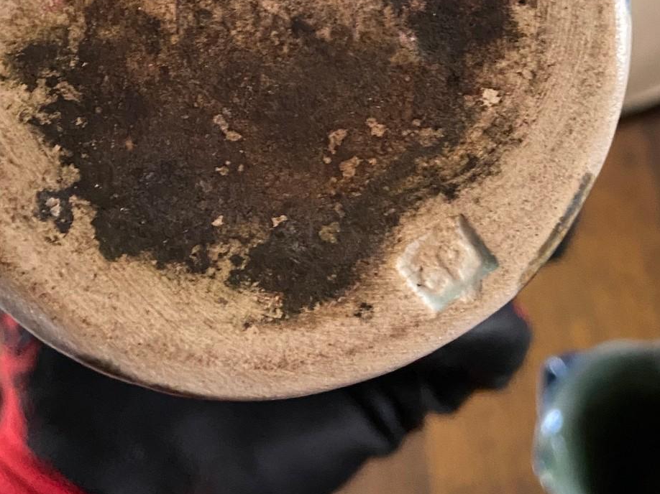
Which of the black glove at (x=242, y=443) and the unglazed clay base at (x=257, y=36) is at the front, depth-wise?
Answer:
I'd say the unglazed clay base.
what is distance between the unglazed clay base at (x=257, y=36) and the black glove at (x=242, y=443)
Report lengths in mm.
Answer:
Estimated: 129 millimetres.
